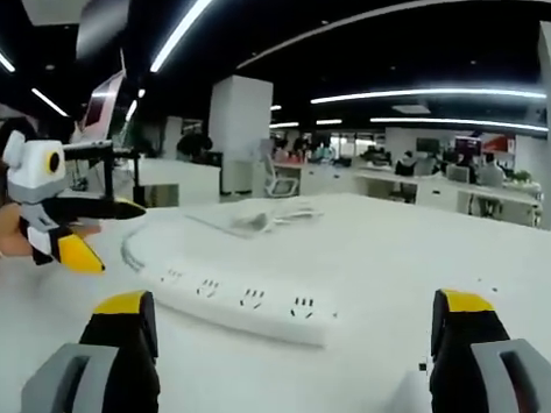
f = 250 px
(1) When you look at this photo, can you tell me which of the two, the spot at (412, 122) or the spot at (244, 355), is positioned farther away from the camera that took it?
Solution: the spot at (412, 122)
(2) When you look at this photo, can you tell me which of the two, the spot at (207, 38) or the spot at (190, 384), is positioned farther away from the camera that took it?
Solution: the spot at (207, 38)
(3) When you look at this photo, can you tell me which of the two, the spot at (433, 71) or the spot at (220, 101), is positioned farther away from the camera that took it?
Solution: the spot at (220, 101)
(4) What distance is the spot at (147, 171) from the camera at, in cm? A rough figure will do. Don't use digits.
Solution: one hundred ninety centimetres
(5) Distance, the spot at (412, 122) to the spot at (147, 171), in cm? A rough figure will do. Don't use digits.
Solution: four hundred eighty-eight centimetres
(6) What distance is there between the spot at (207, 38) and the spot at (244, 355), in cm? A rough figure will do. Don't use digits.
Solution: four hundred twenty-nine centimetres
